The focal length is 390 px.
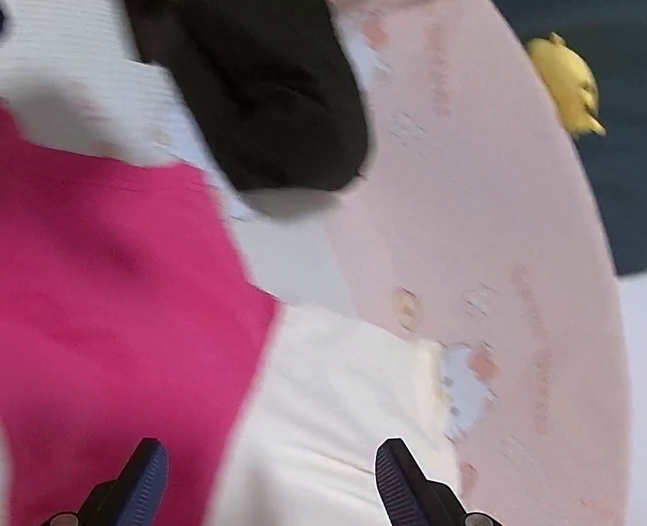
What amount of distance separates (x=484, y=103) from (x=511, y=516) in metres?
0.817

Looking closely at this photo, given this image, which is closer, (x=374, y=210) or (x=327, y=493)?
(x=327, y=493)

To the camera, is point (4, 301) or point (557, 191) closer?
point (4, 301)

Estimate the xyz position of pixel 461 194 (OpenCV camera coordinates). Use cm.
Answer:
(23.0, -11.9, 62.9)

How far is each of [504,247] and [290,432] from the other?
0.500 metres

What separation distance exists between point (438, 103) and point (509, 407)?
1.807ft

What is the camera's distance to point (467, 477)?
675 mm

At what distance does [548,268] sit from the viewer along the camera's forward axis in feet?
2.020

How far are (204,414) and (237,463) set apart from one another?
0.049 metres

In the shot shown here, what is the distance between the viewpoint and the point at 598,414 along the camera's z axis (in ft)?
2.100

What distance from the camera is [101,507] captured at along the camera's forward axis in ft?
0.212

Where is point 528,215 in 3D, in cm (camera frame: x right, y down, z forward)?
(34.7, -9.3, 61.0)

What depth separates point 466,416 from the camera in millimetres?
668

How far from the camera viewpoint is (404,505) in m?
0.085

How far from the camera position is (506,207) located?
0.616 m

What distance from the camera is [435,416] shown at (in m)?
0.556

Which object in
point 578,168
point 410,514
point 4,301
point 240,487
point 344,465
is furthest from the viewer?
point 578,168

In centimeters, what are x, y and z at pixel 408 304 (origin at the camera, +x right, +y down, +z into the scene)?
(14.3, 6.6, 65.6)

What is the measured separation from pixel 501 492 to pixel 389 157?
0.688 metres

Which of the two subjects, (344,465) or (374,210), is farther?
(374,210)

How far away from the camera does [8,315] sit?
135 mm

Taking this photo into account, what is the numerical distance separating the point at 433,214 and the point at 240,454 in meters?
0.509

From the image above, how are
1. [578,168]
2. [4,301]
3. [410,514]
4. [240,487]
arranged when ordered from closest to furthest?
[410,514] → [4,301] → [240,487] → [578,168]
